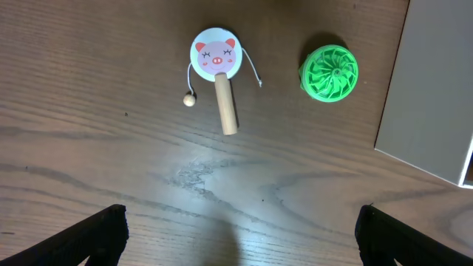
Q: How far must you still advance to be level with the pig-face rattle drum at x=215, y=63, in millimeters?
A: 164
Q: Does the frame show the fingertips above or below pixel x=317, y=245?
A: above
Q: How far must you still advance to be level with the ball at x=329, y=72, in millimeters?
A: 147
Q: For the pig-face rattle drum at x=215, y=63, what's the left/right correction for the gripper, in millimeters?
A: 21 to the left
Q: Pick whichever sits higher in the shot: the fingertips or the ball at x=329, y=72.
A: the ball at x=329, y=72
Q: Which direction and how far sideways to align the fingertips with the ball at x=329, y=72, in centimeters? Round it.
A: 8 to the right
